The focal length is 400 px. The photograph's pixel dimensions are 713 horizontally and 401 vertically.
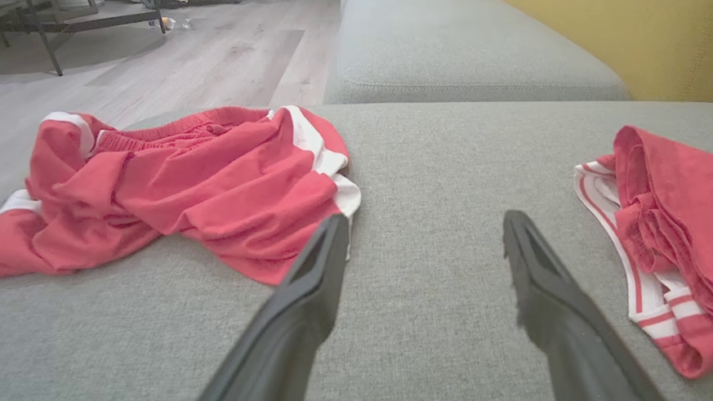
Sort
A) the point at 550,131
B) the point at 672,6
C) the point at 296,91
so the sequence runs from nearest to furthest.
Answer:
the point at 550,131, the point at 672,6, the point at 296,91

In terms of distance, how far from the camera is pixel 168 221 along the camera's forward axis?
282 mm

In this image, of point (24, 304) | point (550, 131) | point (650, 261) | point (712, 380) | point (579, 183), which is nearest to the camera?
point (712, 380)

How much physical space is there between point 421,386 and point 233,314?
11.3cm

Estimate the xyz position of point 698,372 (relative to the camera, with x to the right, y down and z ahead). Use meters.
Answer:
(0.172, 0.088, 0.176)

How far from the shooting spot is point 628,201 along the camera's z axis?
0.24 meters

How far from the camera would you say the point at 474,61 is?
688 millimetres

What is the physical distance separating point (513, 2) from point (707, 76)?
917 mm

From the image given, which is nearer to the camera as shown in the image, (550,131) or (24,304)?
(24,304)

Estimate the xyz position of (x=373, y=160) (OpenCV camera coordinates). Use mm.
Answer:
(16, -36, 358)

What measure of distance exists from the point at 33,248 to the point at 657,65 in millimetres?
885

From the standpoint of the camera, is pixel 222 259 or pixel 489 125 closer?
pixel 222 259

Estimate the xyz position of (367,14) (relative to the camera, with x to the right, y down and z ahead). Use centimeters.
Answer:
(2.7, -47.6, 101.3)

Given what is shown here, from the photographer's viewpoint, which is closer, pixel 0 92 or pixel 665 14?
pixel 665 14

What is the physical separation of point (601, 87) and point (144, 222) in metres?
0.72

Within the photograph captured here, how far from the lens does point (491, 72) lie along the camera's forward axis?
2.185ft

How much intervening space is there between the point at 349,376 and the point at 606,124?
37.9cm

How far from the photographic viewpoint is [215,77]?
170.3 cm

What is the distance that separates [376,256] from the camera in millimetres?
264

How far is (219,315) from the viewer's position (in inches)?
9.49

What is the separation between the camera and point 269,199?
0.28m

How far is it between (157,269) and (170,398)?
0.09m

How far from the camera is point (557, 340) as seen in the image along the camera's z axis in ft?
0.23
